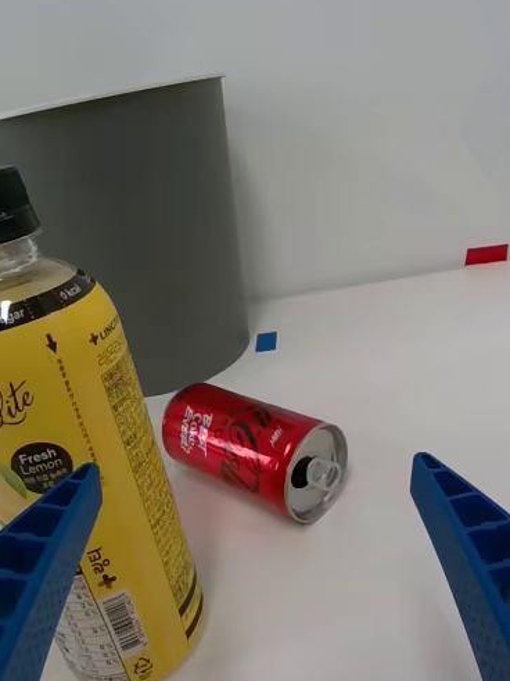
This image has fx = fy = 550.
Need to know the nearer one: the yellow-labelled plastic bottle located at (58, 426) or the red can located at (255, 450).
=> the yellow-labelled plastic bottle
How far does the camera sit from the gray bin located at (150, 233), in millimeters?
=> 390 millimeters
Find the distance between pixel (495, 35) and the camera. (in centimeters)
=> 47.9 centimeters
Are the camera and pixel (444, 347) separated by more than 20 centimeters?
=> yep
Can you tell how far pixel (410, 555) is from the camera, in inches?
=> 10.3 inches
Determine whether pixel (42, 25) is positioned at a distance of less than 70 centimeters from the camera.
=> yep
